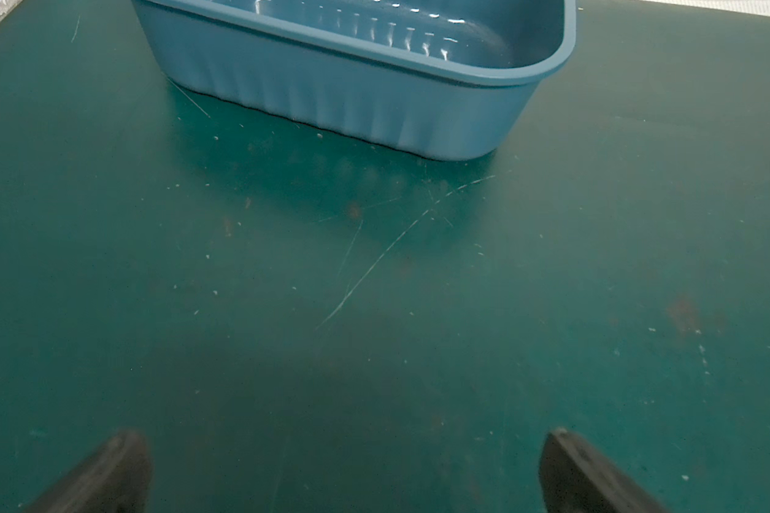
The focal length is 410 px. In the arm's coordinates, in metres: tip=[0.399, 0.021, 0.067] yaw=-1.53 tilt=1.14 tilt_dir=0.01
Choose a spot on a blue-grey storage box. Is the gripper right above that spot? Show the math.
Blue-grey storage box: pixel (374, 18)
Where the gripper would land: (335, 493)
Error right in the picture ≈ 0.026 m
Error up in the picture ≈ 0.287 m
Picture right, in the arm's axes = (cos(yaw), sin(yaw)) = (cos(-1.53), sin(-1.53)) = (0.041, -0.999)
Picture up, in the arm's axes = (-sin(yaw), cos(yaw)) = (0.999, 0.041)
Move = error right × picture right + error up × picture up = 0.026 × (0.041, -0.999) + 0.287 × (0.999, 0.041) = (0.288, -0.014) m
New position = tip + move = (0.399, 0.021) + (0.288, -0.014) = (0.687, 0.007) m
Length of the move = √(0.288² + (-0.014)²) = 0.288 m
Lined up (within 0.02 m)? 0.288 ≥ 0.02, so no
